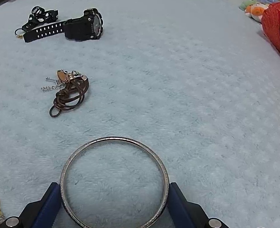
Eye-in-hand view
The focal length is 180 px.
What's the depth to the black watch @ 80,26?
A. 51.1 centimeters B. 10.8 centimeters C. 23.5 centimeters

C.

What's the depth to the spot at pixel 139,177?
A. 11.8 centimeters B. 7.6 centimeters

A.

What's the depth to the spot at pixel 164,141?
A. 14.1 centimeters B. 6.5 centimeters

A.

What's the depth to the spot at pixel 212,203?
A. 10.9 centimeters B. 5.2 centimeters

A.

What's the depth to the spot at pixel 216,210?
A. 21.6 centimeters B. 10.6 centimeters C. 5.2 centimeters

B.

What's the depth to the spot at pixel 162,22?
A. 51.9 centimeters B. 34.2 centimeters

B.

